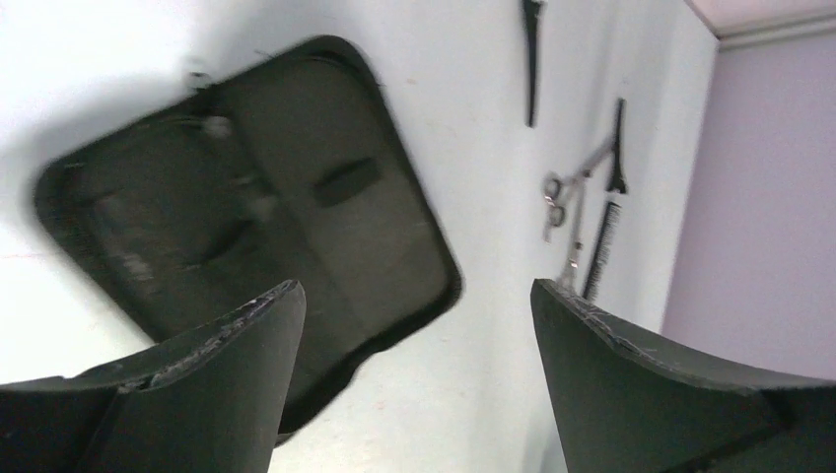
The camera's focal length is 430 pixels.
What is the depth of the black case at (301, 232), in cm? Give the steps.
True size ≈ 18.2 cm
Opposite edges: (133, 318), (415, 175)
Size in the image = sqrt((415 - 133)^2 + (318 - 175)^2) = 316 px
Distance = focal length * true size / size in the image = 430 * 18.2 / 316 = 24.8 cm
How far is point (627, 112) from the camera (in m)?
0.53
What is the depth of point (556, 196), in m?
0.46
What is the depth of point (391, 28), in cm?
30.5
